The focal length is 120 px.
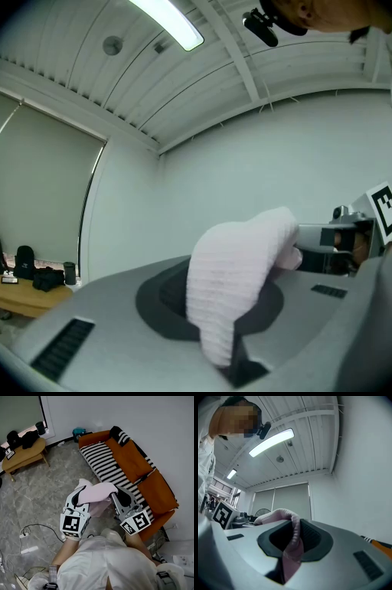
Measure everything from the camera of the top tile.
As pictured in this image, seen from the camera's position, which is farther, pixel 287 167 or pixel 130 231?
pixel 130 231

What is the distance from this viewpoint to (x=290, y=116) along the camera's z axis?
3.118ft

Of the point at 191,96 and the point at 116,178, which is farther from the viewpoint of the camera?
the point at 116,178

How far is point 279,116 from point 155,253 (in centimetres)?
261.5

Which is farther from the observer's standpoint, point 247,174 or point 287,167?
point 247,174

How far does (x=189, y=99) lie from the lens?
1339mm

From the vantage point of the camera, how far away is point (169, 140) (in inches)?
79.24

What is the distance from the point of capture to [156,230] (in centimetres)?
182.6

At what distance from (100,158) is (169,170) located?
1.11 m

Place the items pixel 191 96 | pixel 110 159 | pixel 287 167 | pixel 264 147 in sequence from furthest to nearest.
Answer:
1. pixel 110 159
2. pixel 191 96
3. pixel 264 147
4. pixel 287 167

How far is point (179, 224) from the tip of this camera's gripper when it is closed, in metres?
1.52

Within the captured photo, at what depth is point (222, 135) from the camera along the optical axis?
1.51m

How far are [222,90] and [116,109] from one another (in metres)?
1.62

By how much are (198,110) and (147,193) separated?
1577 mm

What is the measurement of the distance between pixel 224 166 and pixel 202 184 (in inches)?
14.55

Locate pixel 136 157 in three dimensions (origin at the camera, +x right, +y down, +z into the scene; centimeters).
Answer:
(-103.6, -66.8, 185.3)

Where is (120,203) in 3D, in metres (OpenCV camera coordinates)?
(-1.098, 0.106, 1.536)

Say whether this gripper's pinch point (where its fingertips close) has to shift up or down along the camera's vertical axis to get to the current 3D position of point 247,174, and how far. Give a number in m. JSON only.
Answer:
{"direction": "up", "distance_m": 0.290}

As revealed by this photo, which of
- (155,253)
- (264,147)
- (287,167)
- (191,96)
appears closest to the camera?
(287,167)

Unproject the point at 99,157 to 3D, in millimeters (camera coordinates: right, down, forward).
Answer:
(-1447, -562, 1429)

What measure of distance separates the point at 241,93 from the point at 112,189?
7.240ft

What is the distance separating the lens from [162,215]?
6.034 feet

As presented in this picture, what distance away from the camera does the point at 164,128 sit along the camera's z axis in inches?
73.04

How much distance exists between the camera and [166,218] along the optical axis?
1.75 metres

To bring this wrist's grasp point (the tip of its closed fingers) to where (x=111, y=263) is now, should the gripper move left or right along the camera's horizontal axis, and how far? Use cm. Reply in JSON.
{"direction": "left", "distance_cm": 115.3}

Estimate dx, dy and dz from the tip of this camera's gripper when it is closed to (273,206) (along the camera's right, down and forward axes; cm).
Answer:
(70.1, 4.4, 82.6)

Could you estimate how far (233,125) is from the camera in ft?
4.73
